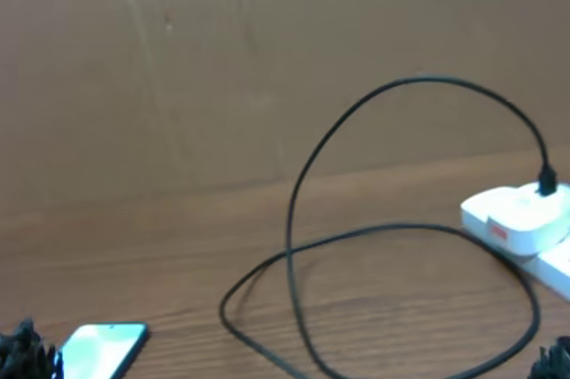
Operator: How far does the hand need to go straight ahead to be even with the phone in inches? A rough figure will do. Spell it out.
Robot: Nine inches
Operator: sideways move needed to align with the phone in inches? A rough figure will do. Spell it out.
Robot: Left by seven inches
